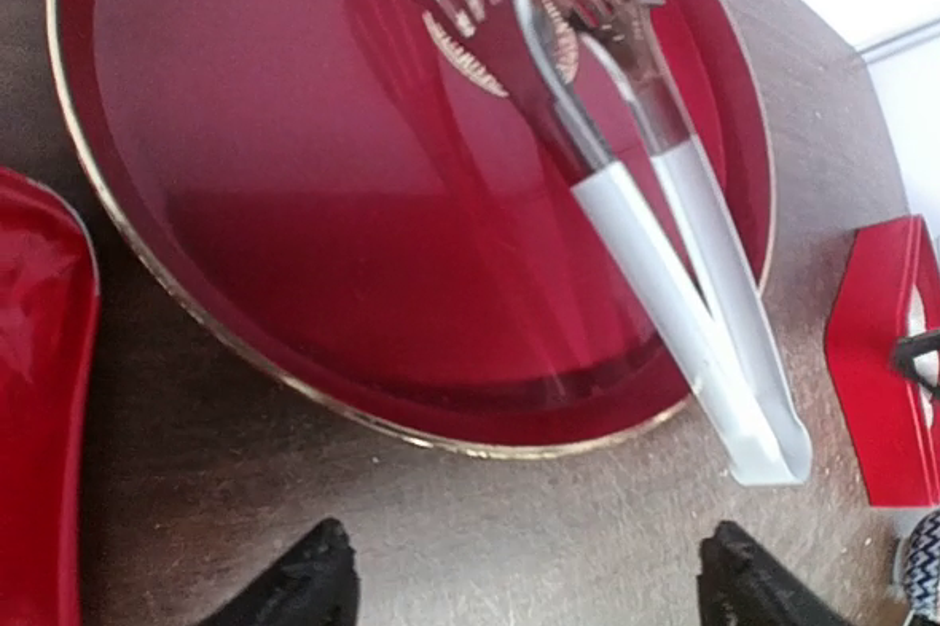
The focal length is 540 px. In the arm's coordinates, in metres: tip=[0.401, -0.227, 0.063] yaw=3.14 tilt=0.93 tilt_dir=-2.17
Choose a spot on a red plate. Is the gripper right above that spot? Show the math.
Red plate: pixel (287, 164)
Going straight down, the gripper lands at: (411, 516)
Error right in the picture ≈ -0.044 m
Error up in the picture ≈ 0.090 m
Picture right, in the arm's axes = (cos(yaw), sin(yaw)) = (cos(3.14), sin(3.14)) = (-1.000, 0.002)
Picture up, in the arm's axes = (-sin(yaw), cos(yaw)) = (-0.002, -1.000)
Move = error right * picture right + error up * picture up = -0.044 * (-1.000, 0.002) + 0.090 * (-0.002, -1.000) = (0.044, -0.090) m
Target = tip + move = (0.401, -0.227) + (0.044, -0.090) = (0.445, -0.317) m
Length of the move = sqrt(0.044^2 + (-0.090)^2) = 0.100 m
Lined up (within 0.02 m)? 0.100 >= 0.02, so no
